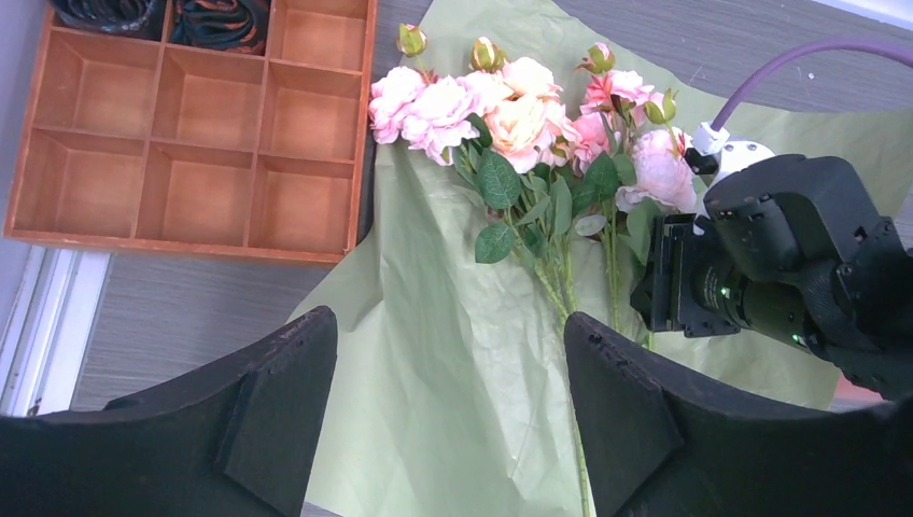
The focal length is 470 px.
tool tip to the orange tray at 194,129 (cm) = 39
